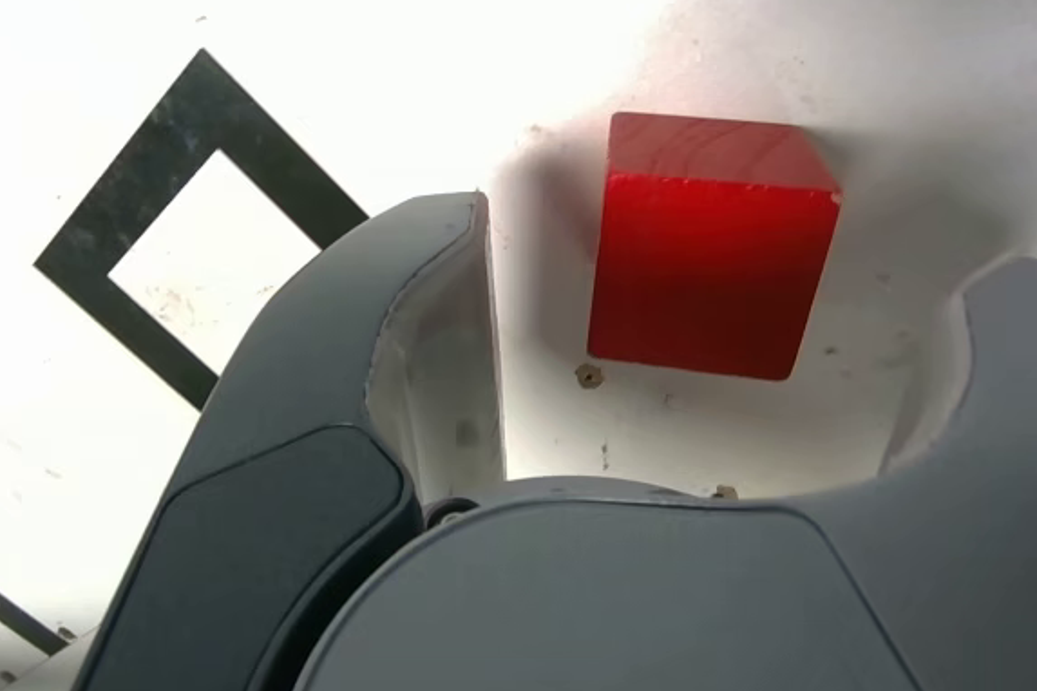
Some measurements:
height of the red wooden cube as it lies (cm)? It's 4.2 cm tall.
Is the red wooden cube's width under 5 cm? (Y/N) Y.
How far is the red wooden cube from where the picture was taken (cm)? Its depth is about 12.4 cm.
